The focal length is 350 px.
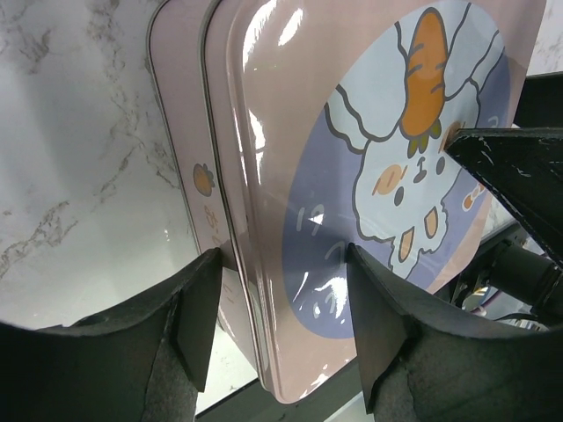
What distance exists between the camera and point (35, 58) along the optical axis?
0.107 m

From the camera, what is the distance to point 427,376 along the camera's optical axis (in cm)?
6.3

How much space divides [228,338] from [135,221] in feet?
0.340

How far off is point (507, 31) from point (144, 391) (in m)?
0.196

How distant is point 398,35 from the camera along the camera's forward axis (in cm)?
11.5

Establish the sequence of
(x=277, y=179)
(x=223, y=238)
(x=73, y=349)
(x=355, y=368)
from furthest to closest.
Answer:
(x=355, y=368)
(x=223, y=238)
(x=277, y=179)
(x=73, y=349)

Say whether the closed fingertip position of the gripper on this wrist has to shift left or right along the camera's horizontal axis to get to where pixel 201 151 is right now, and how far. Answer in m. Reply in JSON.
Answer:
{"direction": "left", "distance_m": 0.026}

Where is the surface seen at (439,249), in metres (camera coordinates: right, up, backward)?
(0.091, -0.022, -0.205)

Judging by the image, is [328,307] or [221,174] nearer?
[221,174]

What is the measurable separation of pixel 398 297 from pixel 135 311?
0.217 feet

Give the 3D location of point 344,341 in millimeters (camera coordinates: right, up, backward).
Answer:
(30, -66, -175)

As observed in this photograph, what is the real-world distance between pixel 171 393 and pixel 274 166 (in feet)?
0.217

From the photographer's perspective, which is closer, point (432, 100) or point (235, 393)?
point (432, 100)

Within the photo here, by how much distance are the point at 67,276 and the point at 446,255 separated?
204 mm

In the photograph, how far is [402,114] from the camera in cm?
13.3

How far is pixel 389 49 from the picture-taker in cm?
11.5

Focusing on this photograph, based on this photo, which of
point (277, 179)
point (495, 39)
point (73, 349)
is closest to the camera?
point (73, 349)

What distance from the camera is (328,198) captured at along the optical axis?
4.92 inches

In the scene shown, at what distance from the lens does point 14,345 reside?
0.040 metres

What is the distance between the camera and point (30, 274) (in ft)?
0.427

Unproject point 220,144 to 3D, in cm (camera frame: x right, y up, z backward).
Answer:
(-1.9, 2.0, -10.1)

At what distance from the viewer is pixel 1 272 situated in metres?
0.124

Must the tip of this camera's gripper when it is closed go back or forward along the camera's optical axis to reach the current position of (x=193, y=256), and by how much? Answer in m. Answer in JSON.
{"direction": "forward", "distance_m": 0.023}

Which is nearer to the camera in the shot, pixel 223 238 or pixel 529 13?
pixel 223 238

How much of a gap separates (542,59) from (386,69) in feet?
1.044

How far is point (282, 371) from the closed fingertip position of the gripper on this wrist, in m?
0.051

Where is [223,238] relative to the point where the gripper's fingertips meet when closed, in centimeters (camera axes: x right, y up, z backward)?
(-2.2, 0.9, 2.1)
